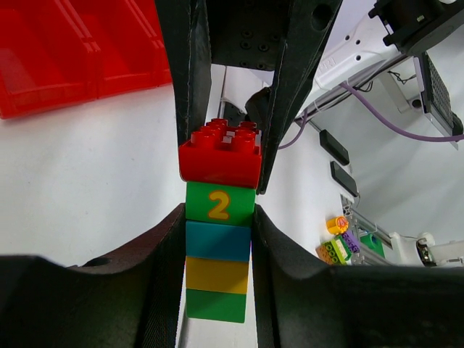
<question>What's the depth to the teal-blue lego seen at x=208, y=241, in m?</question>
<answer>0.134</answer>
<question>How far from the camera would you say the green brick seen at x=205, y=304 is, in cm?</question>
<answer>15.0</answer>
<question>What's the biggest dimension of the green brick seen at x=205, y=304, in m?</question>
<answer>0.032</answer>
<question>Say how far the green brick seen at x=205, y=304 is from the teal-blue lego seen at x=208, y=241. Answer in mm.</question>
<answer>41</answer>
